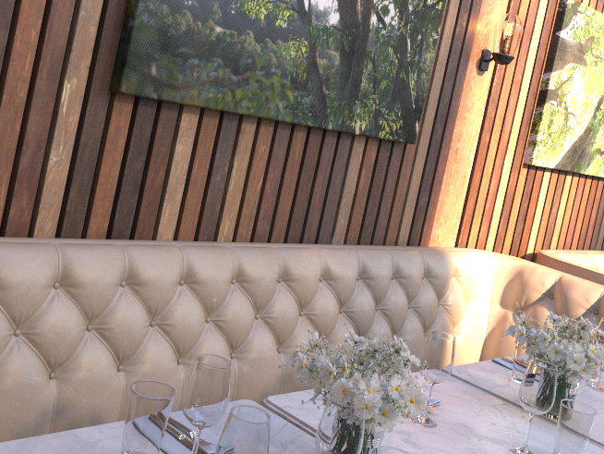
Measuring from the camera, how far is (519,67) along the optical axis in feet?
14.6

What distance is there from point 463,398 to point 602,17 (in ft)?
10.6

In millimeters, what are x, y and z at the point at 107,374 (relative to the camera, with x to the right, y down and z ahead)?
(-607, 456, 2654)

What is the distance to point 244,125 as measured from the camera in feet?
10.4

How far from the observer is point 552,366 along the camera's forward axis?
7.21ft

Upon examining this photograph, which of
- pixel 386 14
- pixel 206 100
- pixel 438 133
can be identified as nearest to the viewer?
pixel 206 100

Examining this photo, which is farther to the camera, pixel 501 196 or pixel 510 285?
pixel 501 196

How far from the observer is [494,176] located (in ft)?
14.9

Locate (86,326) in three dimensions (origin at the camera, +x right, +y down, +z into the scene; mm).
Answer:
(-676, 308, 2646)

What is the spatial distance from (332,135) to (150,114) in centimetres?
95

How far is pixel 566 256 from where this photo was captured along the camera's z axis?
5.01 meters

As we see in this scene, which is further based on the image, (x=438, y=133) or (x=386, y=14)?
(x=438, y=133)

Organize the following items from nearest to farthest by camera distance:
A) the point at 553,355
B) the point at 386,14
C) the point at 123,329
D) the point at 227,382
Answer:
1. the point at 227,382
2. the point at 553,355
3. the point at 123,329
4. the point at 386,14

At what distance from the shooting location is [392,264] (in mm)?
3766

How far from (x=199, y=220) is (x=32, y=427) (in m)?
0.98

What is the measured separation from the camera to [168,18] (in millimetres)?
2726

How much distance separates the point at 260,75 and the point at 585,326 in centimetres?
145

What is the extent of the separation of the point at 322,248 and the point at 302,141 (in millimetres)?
456

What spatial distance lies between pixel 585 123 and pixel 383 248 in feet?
6.54

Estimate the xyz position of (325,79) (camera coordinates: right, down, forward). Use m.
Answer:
(0.10, -0.60, 3.33)

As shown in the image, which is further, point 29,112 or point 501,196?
point 501,196

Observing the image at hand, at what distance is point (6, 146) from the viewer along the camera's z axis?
8.30 feet

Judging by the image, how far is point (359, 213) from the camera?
3799 mm
